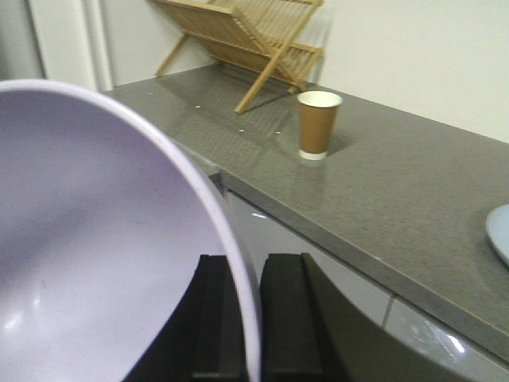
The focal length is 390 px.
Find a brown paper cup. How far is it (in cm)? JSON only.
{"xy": [319, 105], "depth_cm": 87.7}
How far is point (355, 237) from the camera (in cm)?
65.0
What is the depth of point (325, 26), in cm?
123.5
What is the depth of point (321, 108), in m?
0.796
